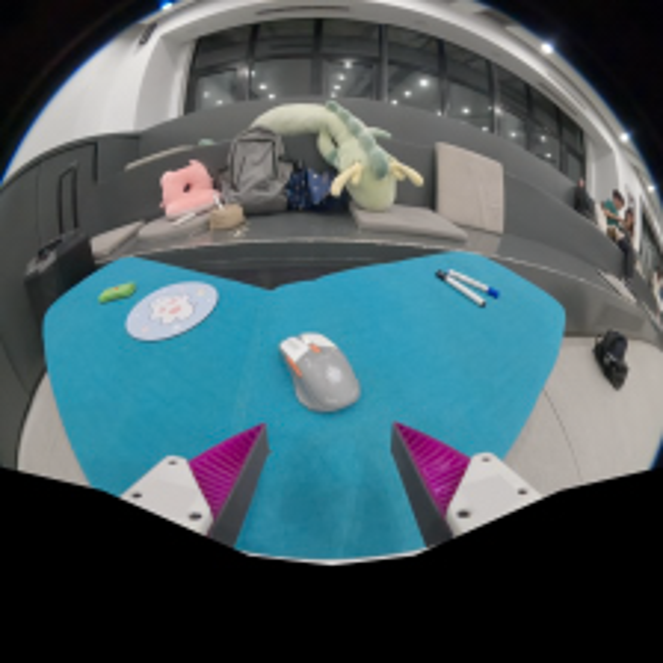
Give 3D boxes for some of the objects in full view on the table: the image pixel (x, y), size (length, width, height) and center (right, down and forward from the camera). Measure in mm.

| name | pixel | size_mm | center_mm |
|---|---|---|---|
| gray computer mouse | [324, 377] | [110, 60, 40] | [-18, 47, 295] |

